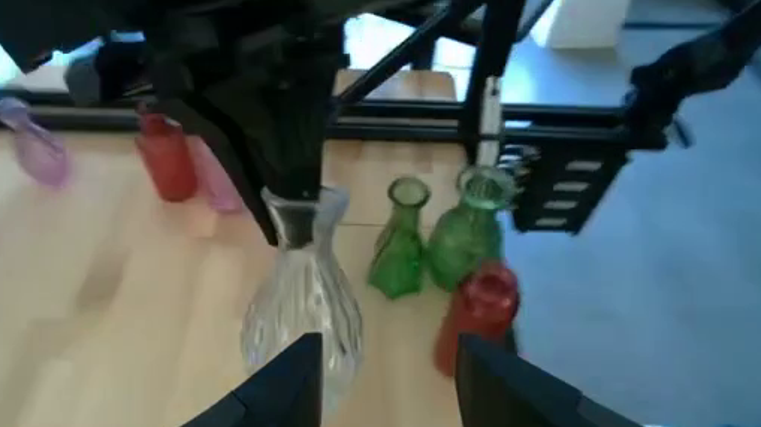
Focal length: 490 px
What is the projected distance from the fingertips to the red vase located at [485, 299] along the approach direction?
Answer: 23.6 cm
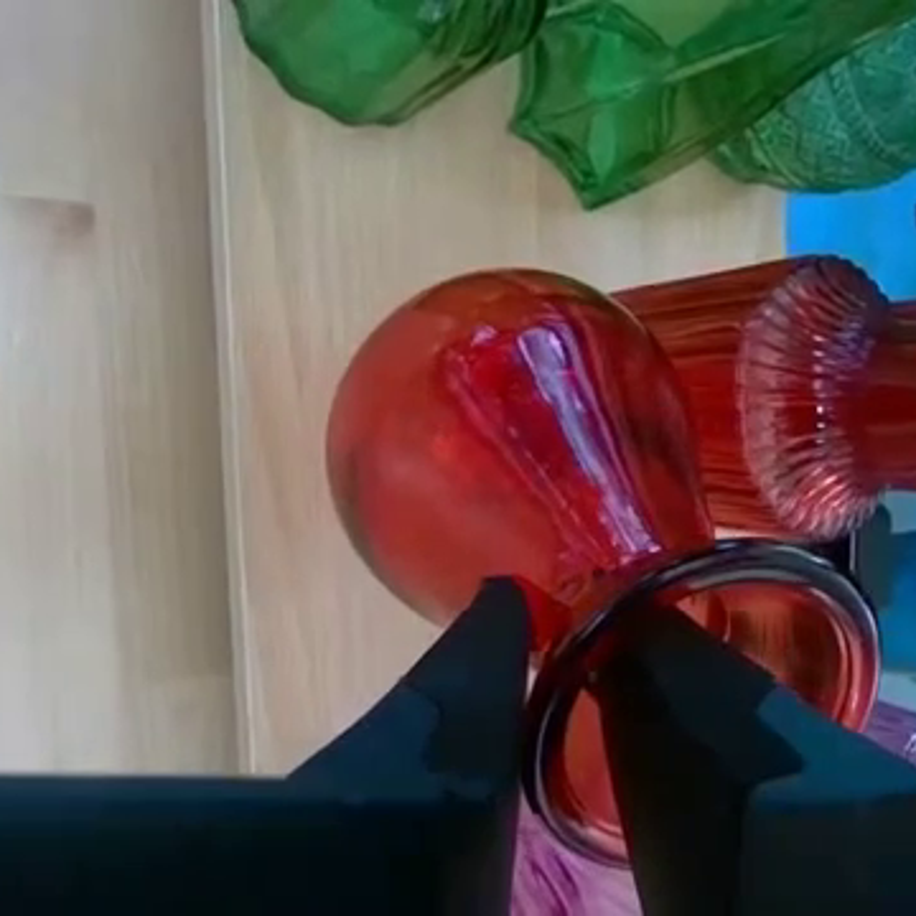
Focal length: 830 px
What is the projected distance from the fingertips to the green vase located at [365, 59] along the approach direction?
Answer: 9.8 cm
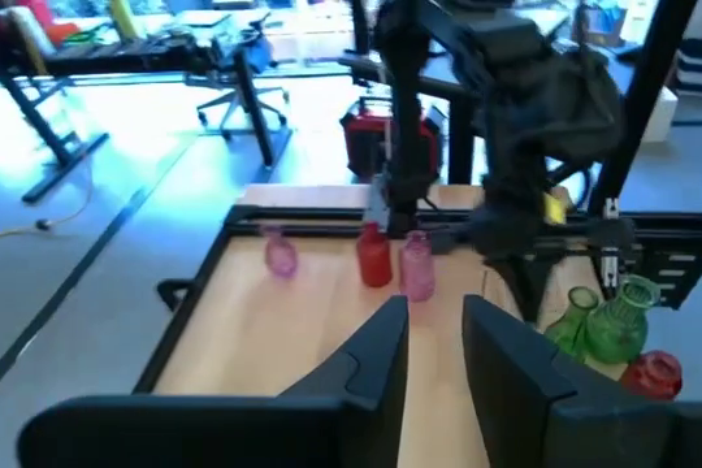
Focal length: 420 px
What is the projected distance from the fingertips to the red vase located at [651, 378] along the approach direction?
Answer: 26.9 cm
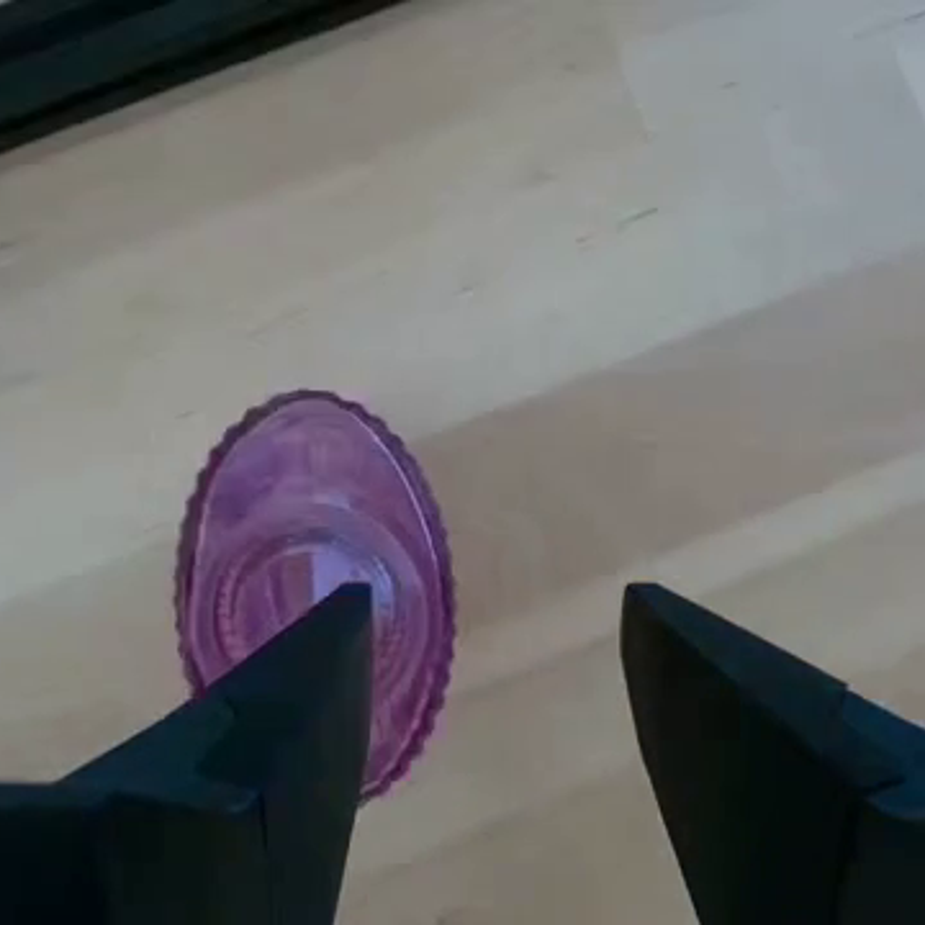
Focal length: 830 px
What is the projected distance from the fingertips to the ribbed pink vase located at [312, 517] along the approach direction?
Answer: 1.4 cm
